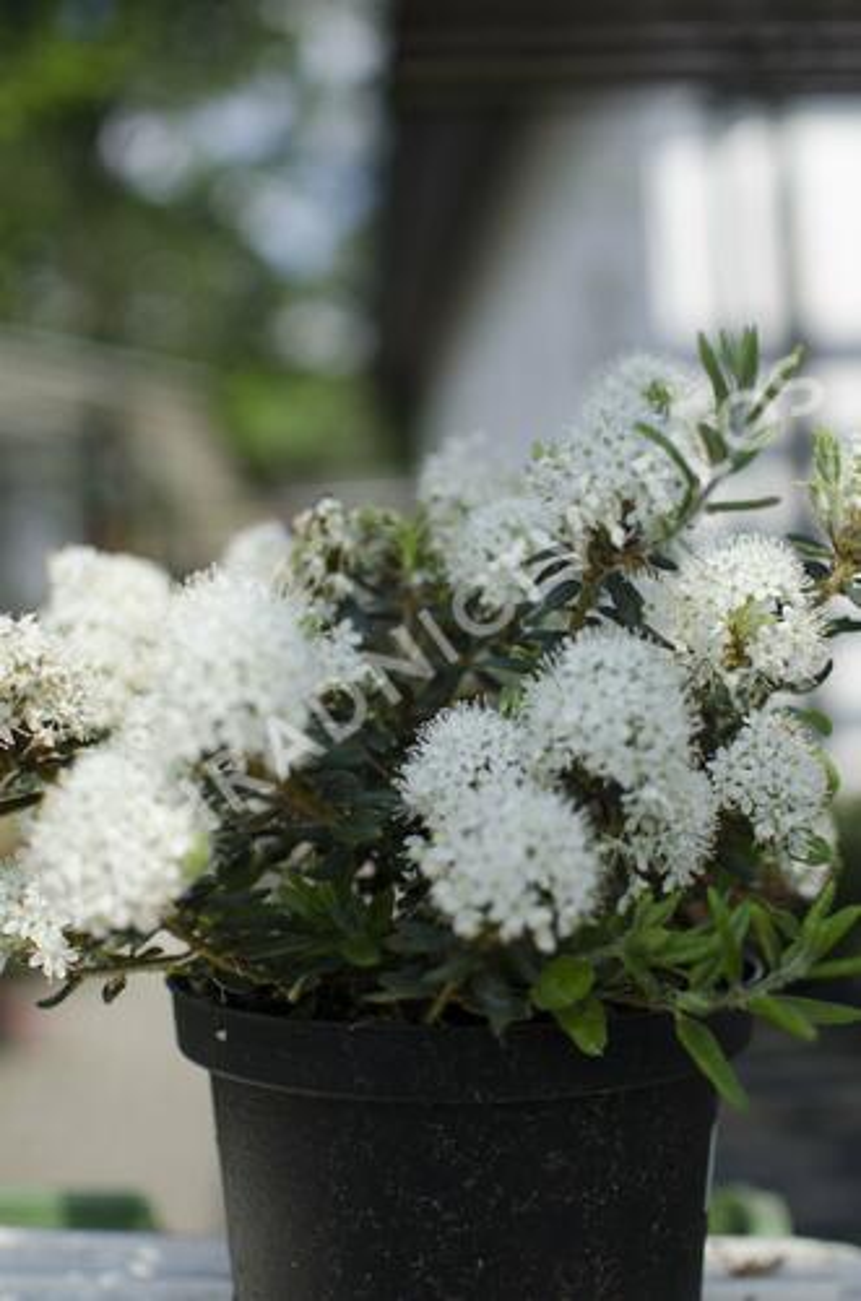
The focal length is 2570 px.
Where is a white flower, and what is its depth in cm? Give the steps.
Pixel: (235, 672)
Endpoints: (133, 737), (305, 625)
Size in pixels = √((305 - 133)² + (737 - 625)²) = 205 px
Actual size ≈ 5.9 cm
Distance from the camera = focal length × actual size / size in pixels = 2570 × 5.9 / 205 = 74.0 cm
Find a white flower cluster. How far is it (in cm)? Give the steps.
Pixel: (539, 758)
Endpoints: (433, 880), (688, 701)
Size in pixels = √((688 - 433)² + (880 - 701)²) = 312 px
Actual size ≈ 9.4 cm
Distance from the camera = focal length × actual size / size in pixels = 2570 × 9.4 / 312 = 77.4 cm
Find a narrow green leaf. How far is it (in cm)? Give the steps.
Pixel: (711, 1060)
Endpoints: (680, 1016), (745, 1107)
Size in pixels = √((745 - 680)² + (1107 - 1016)²) = 112 px
Actual size ≈ 3.4 cm
Distance from the camera = focal length × actual size / size in pixels = 2570 × 3.4 / 112 = 78.0 cm
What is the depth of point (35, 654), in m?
0.853
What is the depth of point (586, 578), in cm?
86.8
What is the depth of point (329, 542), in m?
0.973
